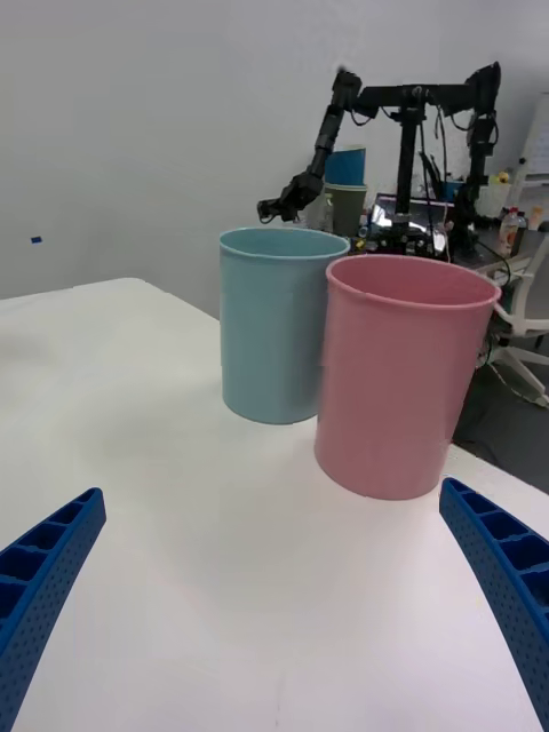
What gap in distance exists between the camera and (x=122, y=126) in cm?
145.0

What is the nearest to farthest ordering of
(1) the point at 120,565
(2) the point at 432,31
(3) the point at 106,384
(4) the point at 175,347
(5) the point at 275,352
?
(1) the point at 120,565 → (5) the point at 275,352 → (3) the point at 106,384 → (4) the point at 175,347 → (2) the point at 432,31

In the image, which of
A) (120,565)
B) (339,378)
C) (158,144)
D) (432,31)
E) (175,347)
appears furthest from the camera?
(432,31)

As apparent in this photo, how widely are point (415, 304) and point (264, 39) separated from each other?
176.2cm

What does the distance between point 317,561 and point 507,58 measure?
3478mm

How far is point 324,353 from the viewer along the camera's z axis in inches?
18.72

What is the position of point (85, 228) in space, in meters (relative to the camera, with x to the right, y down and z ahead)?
(-0.618, -0.474, 1.497)

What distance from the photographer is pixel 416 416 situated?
16.63 inches

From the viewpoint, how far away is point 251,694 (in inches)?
12.07

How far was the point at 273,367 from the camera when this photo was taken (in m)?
0.549

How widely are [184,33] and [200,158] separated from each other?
1.255 ft

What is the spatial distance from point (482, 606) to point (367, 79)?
2320 millimetres

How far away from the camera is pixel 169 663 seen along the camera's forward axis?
321mm

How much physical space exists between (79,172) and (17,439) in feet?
3.864

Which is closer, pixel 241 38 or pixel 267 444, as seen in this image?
pixel 267 444

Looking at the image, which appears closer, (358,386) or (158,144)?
(358,386)

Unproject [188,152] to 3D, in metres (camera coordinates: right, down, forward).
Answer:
(-0.299, -0.794, 1.634)

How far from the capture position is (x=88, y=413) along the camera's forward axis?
0.591 m

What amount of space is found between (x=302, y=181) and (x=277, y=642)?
34.61 inches

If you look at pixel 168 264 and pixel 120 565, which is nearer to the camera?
pixel 120 565

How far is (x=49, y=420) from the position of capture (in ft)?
1.875

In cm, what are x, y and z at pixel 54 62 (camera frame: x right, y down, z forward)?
(-61.4, -87.7, 126.5)

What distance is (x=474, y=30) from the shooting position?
2.446 m
